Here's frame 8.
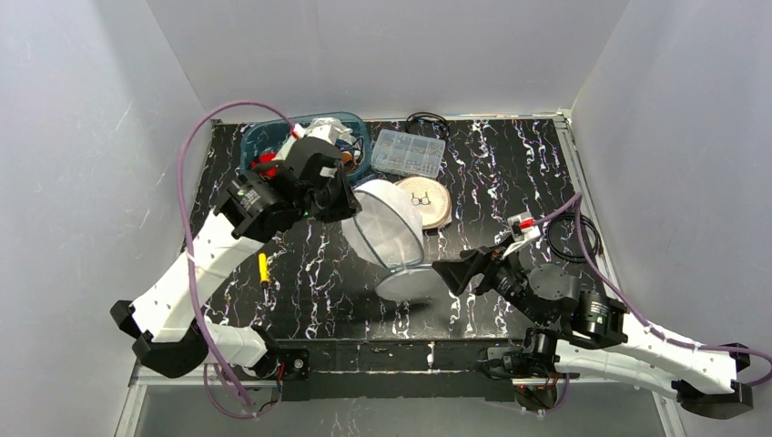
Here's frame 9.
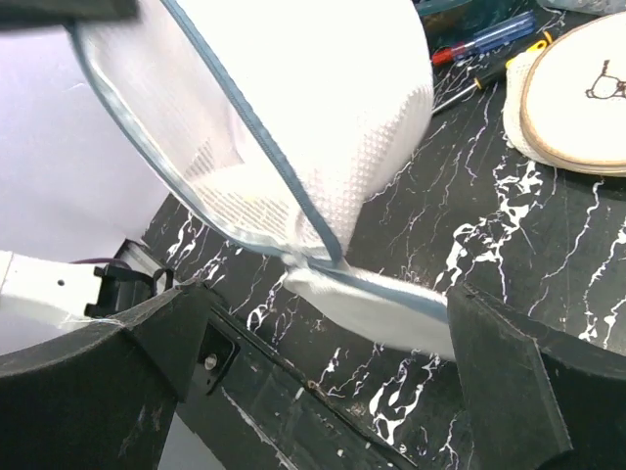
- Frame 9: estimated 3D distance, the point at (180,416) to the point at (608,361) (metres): 0.551
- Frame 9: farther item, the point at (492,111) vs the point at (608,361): point at (492,111)
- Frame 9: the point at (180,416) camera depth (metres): 0.535
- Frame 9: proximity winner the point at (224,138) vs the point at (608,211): point at (224,138)
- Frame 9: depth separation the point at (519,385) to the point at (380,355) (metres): 0.321
